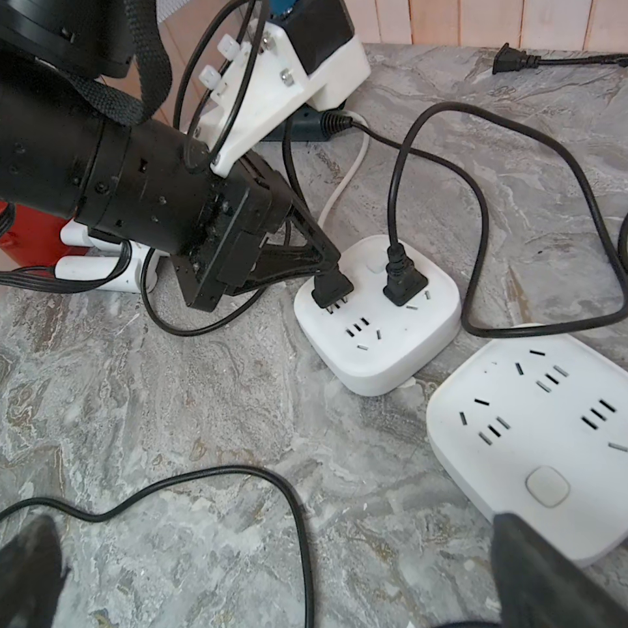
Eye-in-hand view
In image coordinates where y increases downward, which object has the bigger y value: the white square power strip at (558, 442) or the black plug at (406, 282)?
The white square power strip
Seen from the camera, does reaching the white square power strip from its left put the hand between the black plug and the white square power strip?
Yes
Suppose the robot picks up the black plug, then the white square power strip. Which way does its hand move between the picks, right or left?
Right
With a gradient filter shading the upper part of the frame, which of the black plug or the white square power strip receives heavier shading?
The black plug
